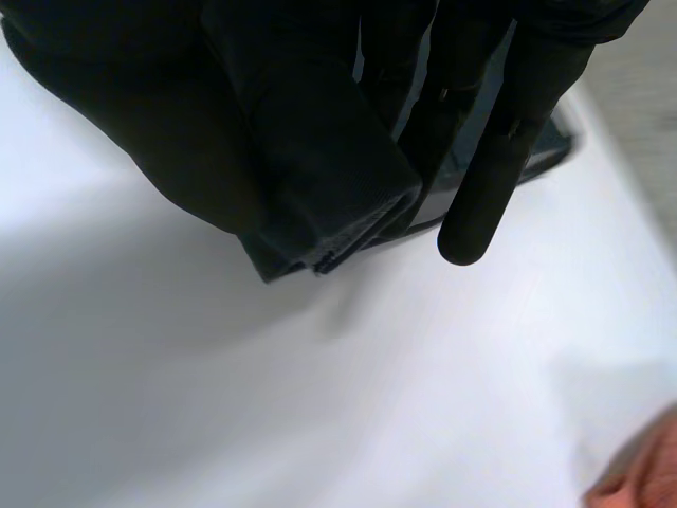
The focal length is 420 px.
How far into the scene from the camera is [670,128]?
500 millimetres

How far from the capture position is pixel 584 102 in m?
0.50

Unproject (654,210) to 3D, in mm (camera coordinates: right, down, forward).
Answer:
(407, -51, 525)

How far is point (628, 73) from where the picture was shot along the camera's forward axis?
52.0 centimetres

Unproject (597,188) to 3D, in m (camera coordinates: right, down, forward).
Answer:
(0.292, -0.069, 0.460)

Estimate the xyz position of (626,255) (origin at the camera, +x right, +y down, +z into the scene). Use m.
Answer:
(0.317, 0.006, 0.449)

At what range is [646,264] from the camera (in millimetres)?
466

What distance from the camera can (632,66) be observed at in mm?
518

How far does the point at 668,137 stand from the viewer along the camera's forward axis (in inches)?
19.79

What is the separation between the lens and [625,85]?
0.52 meters

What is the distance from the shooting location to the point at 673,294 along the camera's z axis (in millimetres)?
477

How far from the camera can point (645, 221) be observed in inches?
19.56
